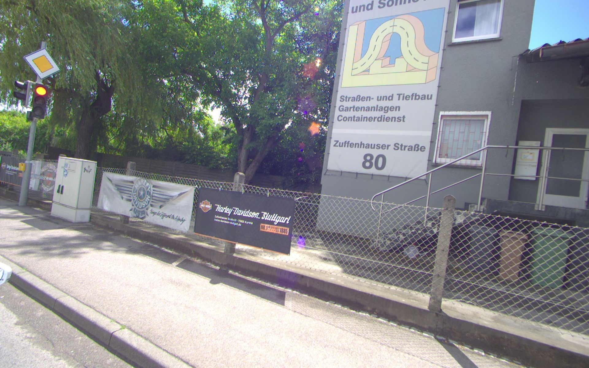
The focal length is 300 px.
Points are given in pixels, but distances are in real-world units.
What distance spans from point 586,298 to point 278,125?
11.5 m

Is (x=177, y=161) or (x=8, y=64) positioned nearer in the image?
(x=8, y=64)

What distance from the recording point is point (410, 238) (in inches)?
273

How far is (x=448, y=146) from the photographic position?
331 inches

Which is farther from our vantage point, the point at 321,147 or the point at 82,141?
the point at 82,141

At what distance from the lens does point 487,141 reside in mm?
7749

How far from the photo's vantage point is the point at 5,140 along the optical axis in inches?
1111

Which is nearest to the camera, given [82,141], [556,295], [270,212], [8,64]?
[270,212]

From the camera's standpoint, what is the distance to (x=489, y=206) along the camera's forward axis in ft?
20.5

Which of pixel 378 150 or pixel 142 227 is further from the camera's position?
pixel 378 150

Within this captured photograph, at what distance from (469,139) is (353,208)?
3.64 m

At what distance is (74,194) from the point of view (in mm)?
6701

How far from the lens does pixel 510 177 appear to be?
293 inches

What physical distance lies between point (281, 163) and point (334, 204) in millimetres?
11207

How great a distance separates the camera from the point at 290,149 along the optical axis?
59.2 feet

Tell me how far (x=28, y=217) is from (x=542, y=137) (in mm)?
12379

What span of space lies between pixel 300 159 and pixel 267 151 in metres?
2.31

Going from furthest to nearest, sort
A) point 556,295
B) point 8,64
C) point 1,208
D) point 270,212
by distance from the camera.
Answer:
1. point 8,64
2. point 1,208
3. point 556,295
4. point 270,212

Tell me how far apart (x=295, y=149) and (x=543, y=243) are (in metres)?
13.4

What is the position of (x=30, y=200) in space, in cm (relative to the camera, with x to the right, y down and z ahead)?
(-744, 23, 849)

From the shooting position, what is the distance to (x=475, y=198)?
778 cm

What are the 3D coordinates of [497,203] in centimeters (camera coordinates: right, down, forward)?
(413, 22, 619)

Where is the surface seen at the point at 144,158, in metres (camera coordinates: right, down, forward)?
(-10.43, -2.27, 20.88)
